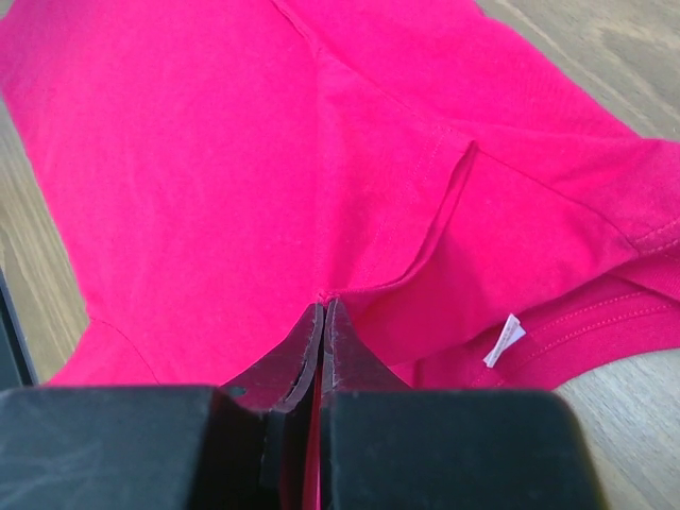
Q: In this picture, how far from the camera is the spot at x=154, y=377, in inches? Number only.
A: 11.8
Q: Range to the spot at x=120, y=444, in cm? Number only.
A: 3.1
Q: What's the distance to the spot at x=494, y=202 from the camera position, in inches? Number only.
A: 8.8
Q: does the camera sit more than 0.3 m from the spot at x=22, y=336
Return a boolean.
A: True
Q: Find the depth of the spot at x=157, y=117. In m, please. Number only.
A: 0.345
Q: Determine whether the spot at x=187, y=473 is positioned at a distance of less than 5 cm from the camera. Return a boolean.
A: True
